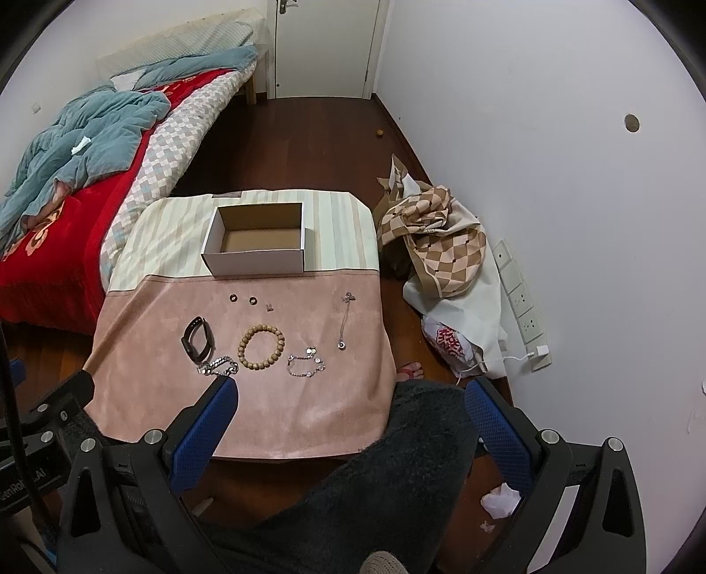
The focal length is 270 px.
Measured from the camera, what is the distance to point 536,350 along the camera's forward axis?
62.6cm

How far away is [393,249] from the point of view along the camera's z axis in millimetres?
927

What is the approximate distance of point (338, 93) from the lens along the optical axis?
1.93 metres

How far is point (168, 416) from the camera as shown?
34.0 centimetres

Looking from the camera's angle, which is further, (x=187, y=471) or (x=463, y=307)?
(x=463, y=307)

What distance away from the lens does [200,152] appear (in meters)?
1.36

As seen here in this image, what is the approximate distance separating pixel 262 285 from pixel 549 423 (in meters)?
0.87

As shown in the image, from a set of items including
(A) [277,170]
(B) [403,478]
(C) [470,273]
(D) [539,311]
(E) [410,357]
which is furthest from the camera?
(A) [277,170]

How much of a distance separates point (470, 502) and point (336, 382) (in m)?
0.81

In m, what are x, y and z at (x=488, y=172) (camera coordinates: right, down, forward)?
(0.505, -0.467, 0.832)

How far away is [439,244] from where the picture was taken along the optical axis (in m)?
0.90

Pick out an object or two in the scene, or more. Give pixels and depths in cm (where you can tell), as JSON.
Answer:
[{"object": "dark fleece garment", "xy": [396, 463], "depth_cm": 29.5}, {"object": "wooden bead bracelet", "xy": [262, 345]}, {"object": "black band", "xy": [197, 338]}, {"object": "pendant necklace", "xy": [344, 322]}, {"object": "thin silver bracelet", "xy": [306, 364]}, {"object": "thick silver chain", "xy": [219, 367]}]

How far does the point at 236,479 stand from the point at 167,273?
2.093ft

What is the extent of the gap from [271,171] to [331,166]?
33.2 centimetres

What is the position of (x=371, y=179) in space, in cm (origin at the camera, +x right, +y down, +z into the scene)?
(11.2, -64.6, 136.6)

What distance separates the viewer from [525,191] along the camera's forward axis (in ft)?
2.19

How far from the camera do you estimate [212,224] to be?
0.45m

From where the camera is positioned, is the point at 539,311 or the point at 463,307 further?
the point at 463,307
